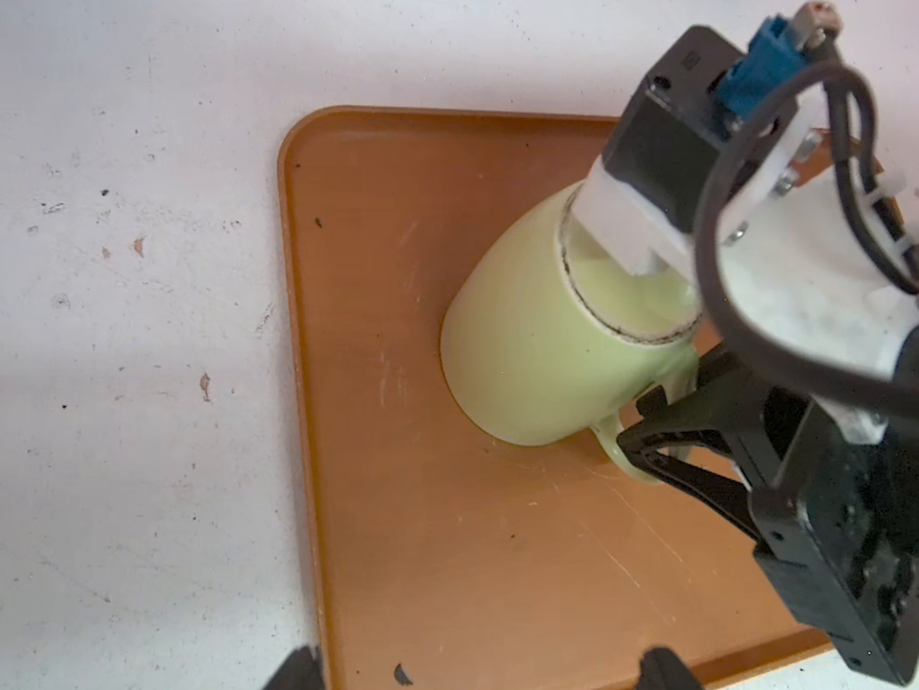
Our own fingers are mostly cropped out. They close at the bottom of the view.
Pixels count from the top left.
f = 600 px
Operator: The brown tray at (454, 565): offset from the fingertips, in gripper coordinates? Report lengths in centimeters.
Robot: left: 1.0, then down: 9.9, then forward: 12.1
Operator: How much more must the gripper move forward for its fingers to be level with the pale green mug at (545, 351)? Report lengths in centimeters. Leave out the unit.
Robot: 12.1
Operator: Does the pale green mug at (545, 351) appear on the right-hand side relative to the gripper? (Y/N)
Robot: Y
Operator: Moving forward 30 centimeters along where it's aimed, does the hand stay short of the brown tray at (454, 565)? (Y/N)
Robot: N
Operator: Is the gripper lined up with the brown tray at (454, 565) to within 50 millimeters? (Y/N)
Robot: N
